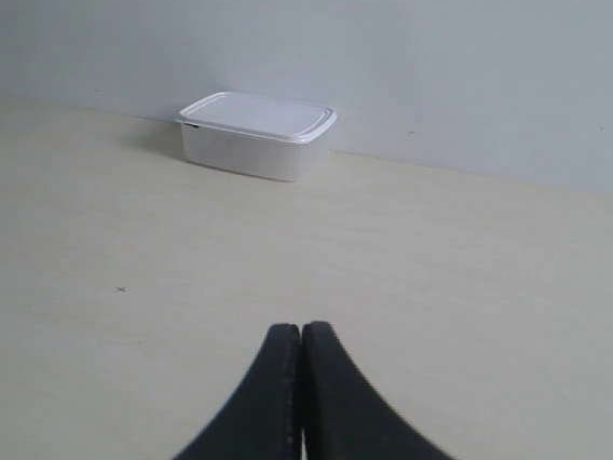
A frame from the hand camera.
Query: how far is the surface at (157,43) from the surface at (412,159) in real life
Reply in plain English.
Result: It comes to 395 mm.
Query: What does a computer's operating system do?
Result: It manages the computer's hardware and lets other programs run.
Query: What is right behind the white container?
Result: Wall
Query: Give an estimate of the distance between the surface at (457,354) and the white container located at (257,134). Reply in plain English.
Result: They're about 347 mm apart.
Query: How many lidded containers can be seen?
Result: Just one
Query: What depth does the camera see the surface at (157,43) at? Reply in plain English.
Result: That's 748 mm.
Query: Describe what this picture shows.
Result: A white rectangular container with a lid sits on a pale, mostly empty surface near a plain wall, with dark gripper fingers at the bottom of the view.
